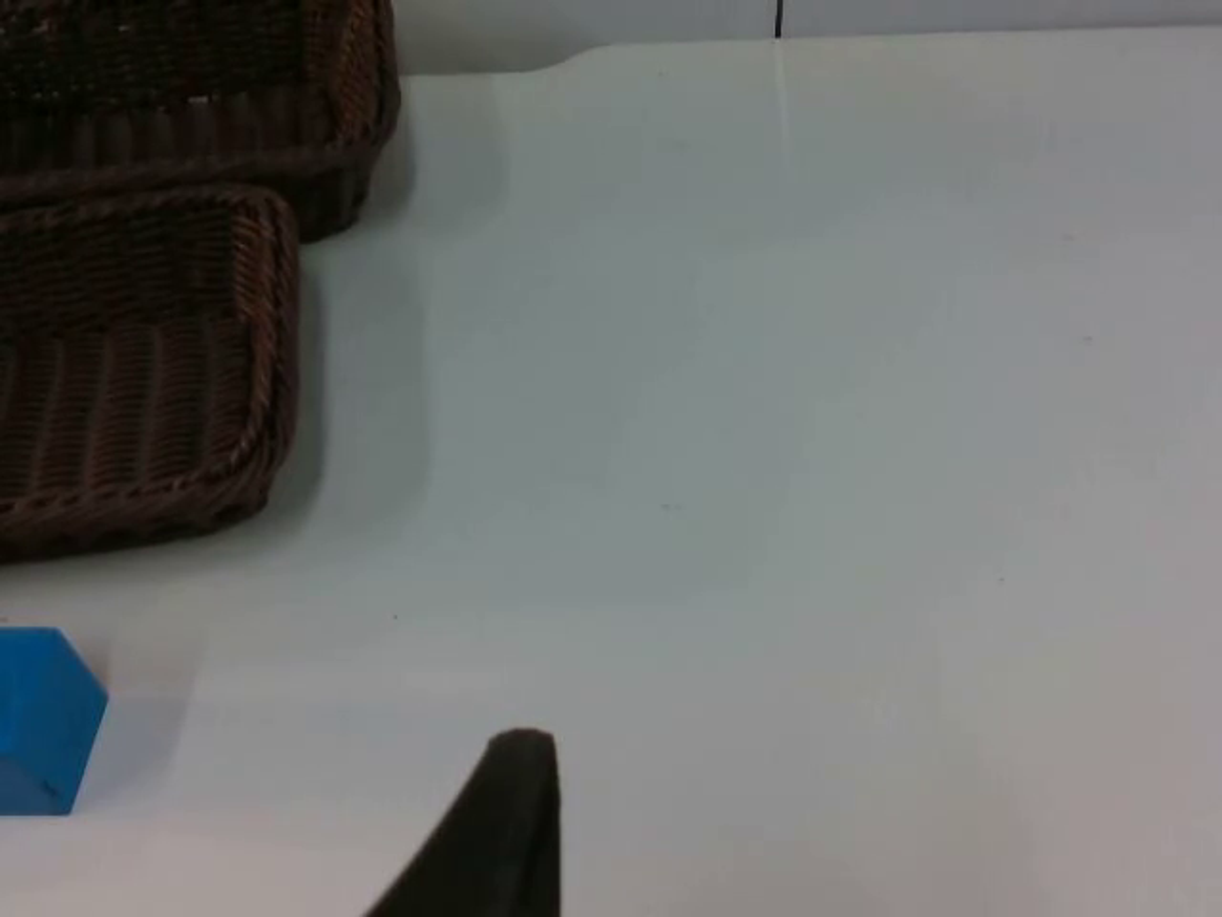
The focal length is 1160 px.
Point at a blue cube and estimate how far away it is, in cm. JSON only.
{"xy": [52, 702], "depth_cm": 40.4}
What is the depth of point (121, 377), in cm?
54.0
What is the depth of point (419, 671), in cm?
44.6
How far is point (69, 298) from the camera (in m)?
0.556
